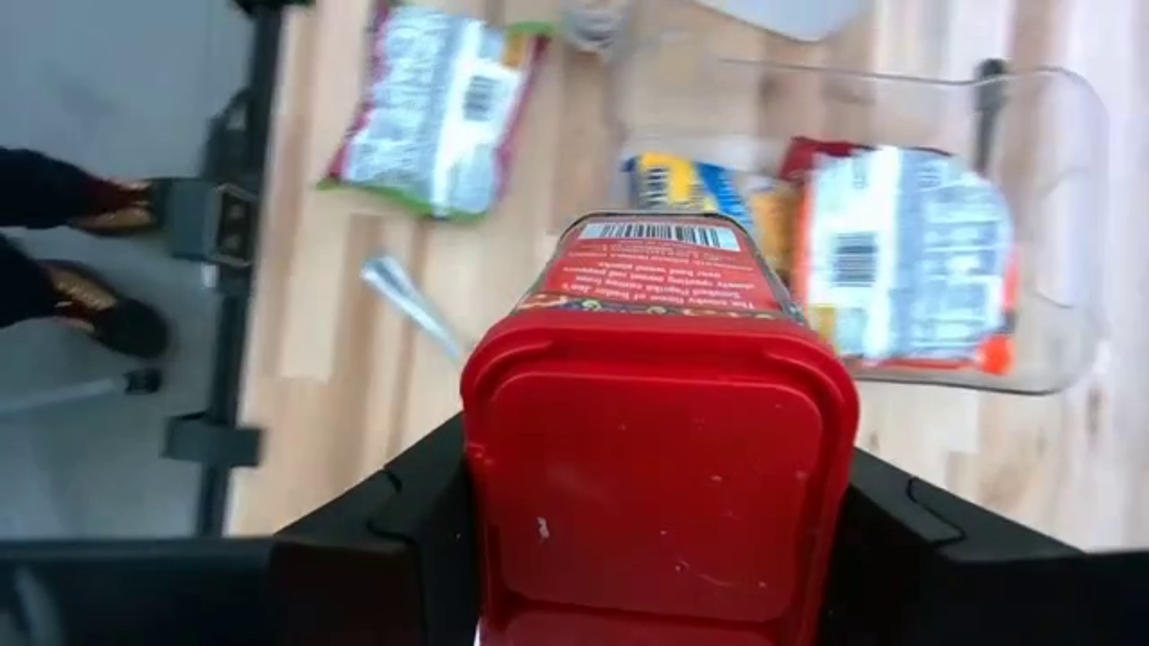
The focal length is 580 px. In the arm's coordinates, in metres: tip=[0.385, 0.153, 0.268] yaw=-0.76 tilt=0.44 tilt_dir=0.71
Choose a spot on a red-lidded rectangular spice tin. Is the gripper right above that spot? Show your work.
Red-lidded rectangular spice tin: at (659, 395)
Where the gripper would land: (632, 425)
Offset right in the image ≈ -0.003 m
Offset up in the image ≈ 0.007 m
Image right, in the arm's axes = (cos(yaw), sin(yaw)) = (cos(-0.76), sin(-0.76)) = (0.725, -0.689)
Image up, in the arm's axes = (-sin(yaw), cos(yaw)) = (0.689, 0.725)
Move = offset right × image right + offset up × image up = -0.003 × (0.725, -0.689) + 0.007 × (0.689, 0.725) = (0.003, 0.007) m
Target = tip + move = (0.385, 0.153) + (0.003, 0.007) = (0.388, 0.160) m
Length of the move = √(0.003² + 0.007²) = 0.008 m
Lined up (within 0.02 m)? 0.008 < 0.02, so yes
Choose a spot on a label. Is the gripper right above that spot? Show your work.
Label: at (643, 262)
Where the gripper would land: (632, 425)
Offset right in the image ≈ 0.000 m
Offset up in the image ≈ 0.028 m
Image right, in the arm's axes = (cos(yaw), sin(yaw)) = (cos(-0.76), sin(-0.76)) = (0.725, -0.689)
Image up, in the arm's axes = (-sin(yaw), cos(yaw)) = (0.689, 0.725)
Move = offset right × image right + offset up × image up = 0.000 × (0.725, -0.689) + 0.028 × (0.689, 0.725) = (0.019, 0.020) m
Target = tip + move = (0.385, 0.153) + (0.019, 0.020) = (0.404, 0.173) m
Length of the move = √(0.019² + 0.020²) = 0.028 m
Lined up (within 0.02 m)? 0.028 ≥ 0.02, so no
